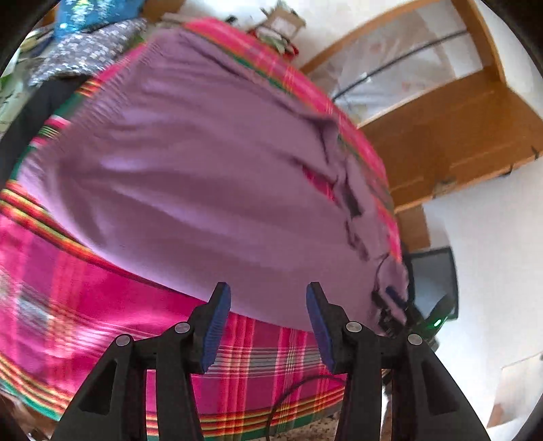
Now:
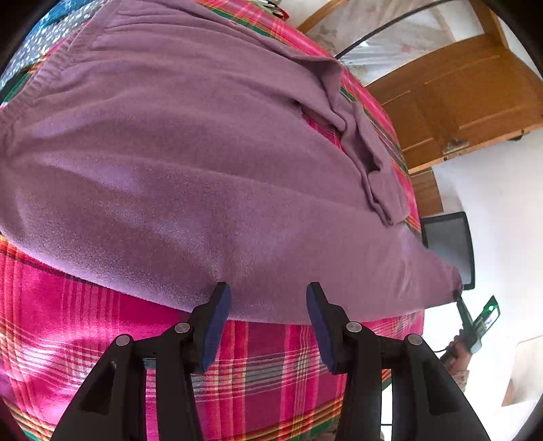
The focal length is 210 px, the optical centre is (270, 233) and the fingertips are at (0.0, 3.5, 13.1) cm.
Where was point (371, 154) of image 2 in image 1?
[356, 201]
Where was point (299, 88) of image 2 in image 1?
[302, 146]
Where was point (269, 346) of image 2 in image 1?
[267, 341]
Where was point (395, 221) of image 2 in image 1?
[372, 257]
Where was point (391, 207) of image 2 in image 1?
[370, 245]
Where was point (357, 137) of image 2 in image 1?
[346, 186]
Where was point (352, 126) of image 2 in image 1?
[342, 177]
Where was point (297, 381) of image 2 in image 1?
[286, 373]
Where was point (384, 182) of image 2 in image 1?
[365, 225]
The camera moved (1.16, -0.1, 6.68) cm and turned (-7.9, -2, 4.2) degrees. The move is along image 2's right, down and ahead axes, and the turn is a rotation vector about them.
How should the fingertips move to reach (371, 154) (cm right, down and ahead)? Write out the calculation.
In image 1: (356, 201)
Lens distortion: too large to triangulate
Depth by eye ≈ 26.0 cm
Right of the camera ≈ 14.4 cm
Down from the camera ≈ -11.3 cm
From the fingertips = (right, down, depth) - fingertips = (14.4, -11.3, 26.0) - (0.0, 3.5, 13.1) = (14.4, -14.8, 12.9) cm
Is that point where the fingertips would close? no
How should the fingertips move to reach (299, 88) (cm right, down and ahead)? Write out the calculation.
In image 1: (302, 146)
Lens distortion: too large to triangulate
Depth by eye ≈ 20.8 cm
Right of the camera ≈ 3.5 cm
Down from the camera ≈ -17.6 cm
From the fingertips = (right, down, depth) - fingertips = (3.5, -17.6, 20.8) - (0.0, 3.5, 13.1) = (3.5, -21.1, 7.7) cm
Is that point where the fingertips would close? no
